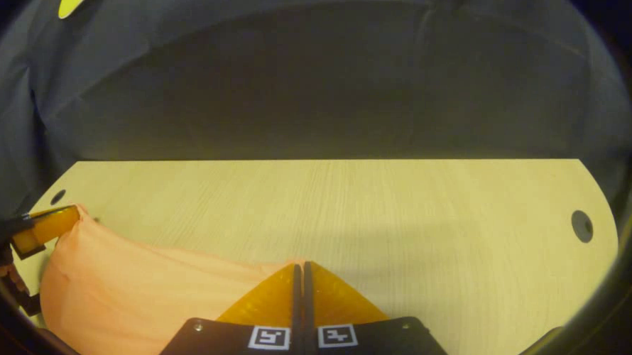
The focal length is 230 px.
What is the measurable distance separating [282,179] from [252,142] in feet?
0.231

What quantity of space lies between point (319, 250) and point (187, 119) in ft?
0.810

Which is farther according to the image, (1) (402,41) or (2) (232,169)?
(2) (232,169)

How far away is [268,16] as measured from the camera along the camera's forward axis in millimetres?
167

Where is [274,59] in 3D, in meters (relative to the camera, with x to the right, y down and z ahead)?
(-0.041, -0.135, 0.200)

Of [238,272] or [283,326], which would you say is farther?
[238,272]

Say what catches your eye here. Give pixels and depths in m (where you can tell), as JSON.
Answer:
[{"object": "orange shirt", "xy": [129, 295]}, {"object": "wooden table", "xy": [378, 213], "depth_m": 0.193}]

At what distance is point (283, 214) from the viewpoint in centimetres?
20.4

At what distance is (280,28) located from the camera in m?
0.176

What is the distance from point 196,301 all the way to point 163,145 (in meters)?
0.276

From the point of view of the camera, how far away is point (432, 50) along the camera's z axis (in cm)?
17.0

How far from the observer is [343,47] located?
0.185 m

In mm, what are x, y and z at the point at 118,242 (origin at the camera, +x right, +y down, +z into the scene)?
(-218, 87, 173)

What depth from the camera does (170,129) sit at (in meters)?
0.274

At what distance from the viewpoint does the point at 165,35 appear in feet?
0.586

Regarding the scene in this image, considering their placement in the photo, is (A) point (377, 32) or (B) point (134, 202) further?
(B) point (134, 202)

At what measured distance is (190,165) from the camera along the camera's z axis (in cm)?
29.4

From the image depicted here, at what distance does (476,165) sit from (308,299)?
254 mm
